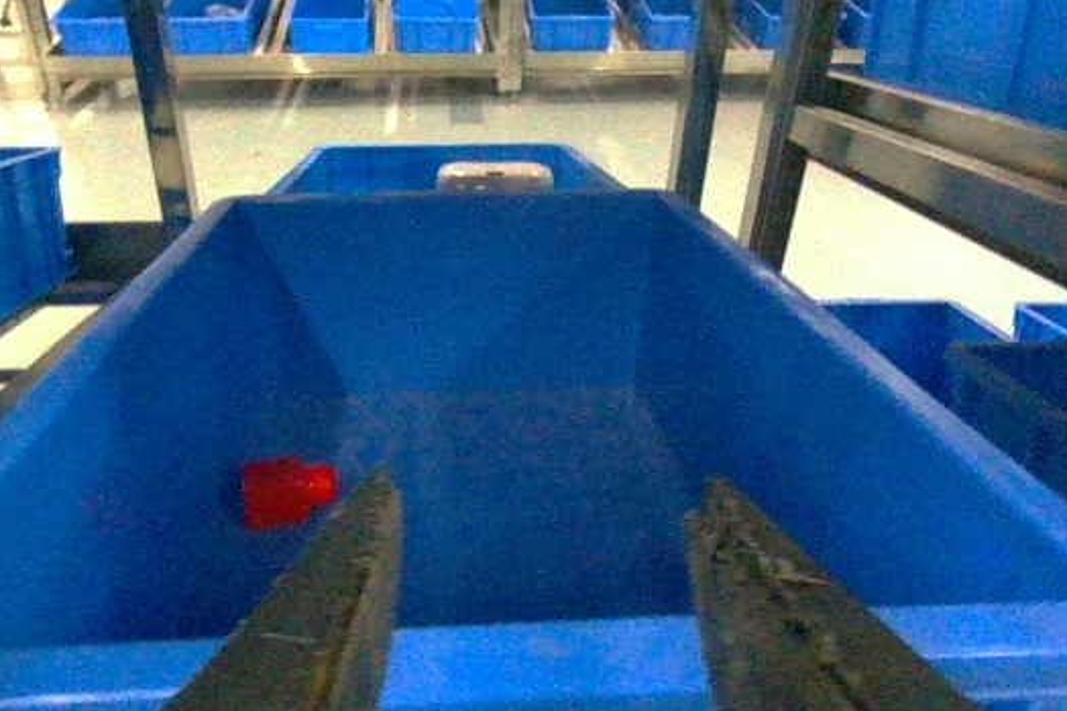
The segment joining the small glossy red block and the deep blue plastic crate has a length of 14 inches.
